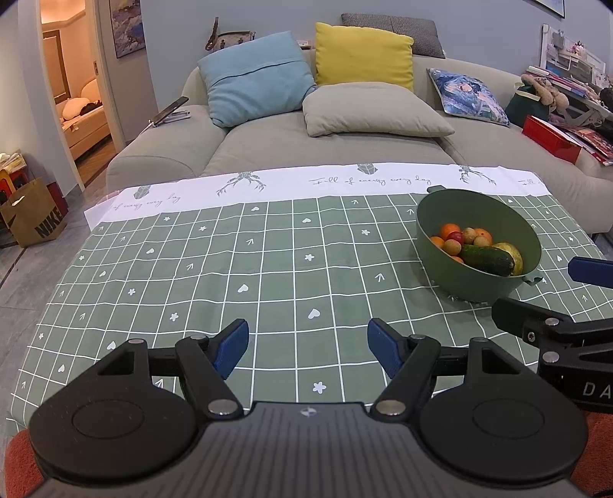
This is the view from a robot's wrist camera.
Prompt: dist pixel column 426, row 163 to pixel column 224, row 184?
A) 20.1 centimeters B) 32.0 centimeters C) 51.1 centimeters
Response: C

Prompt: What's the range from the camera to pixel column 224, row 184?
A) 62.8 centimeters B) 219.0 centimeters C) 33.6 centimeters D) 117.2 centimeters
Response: A

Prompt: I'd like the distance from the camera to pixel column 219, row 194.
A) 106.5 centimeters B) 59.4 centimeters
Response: B

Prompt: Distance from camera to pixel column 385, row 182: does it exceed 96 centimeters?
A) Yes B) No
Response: B

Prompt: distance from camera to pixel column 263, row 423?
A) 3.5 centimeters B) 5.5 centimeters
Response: B

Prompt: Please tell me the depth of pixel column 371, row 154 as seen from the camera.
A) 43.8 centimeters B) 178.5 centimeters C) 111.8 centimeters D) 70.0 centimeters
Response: D

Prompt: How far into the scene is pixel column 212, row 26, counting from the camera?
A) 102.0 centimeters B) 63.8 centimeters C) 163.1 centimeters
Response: A

